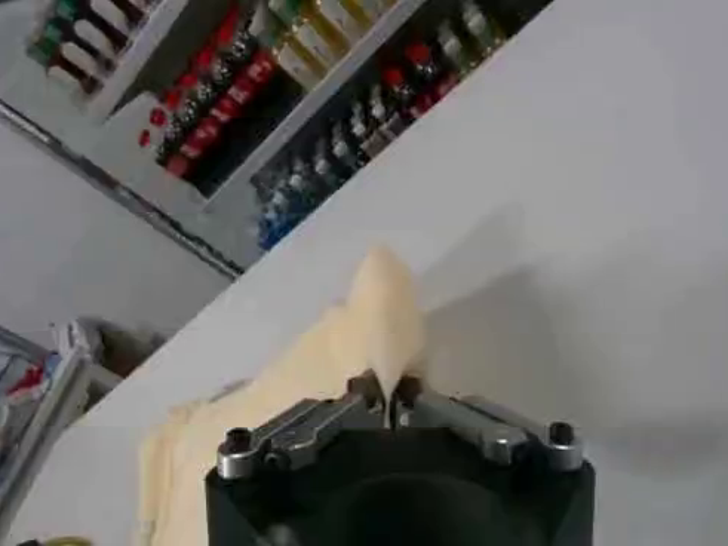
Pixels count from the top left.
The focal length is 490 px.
further back: point (372, 189) or point (593, 34) ... point (372, 189)
proximity winner point (237, 66) vs point (134, 339) ... point (237, 66)
excess range of point (154, 239) relative to point (280, 324) (m) ... 1.86
point (196, 79) distance to camera (m) ... 1.23
3D dist point (154, 239) to point (237, 66) (m) ... 1.33
